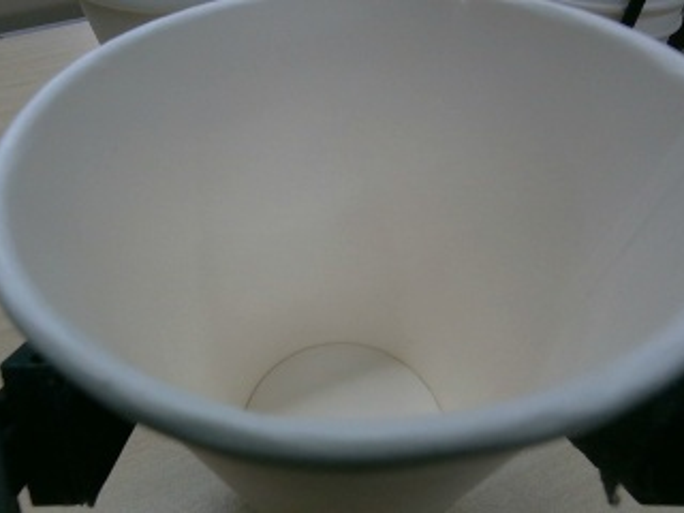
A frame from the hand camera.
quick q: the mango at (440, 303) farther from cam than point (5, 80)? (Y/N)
I don't see a mango.

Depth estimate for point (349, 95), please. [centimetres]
9.7 cm

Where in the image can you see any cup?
(360, 214)

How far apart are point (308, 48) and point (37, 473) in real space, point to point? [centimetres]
8.7 cm

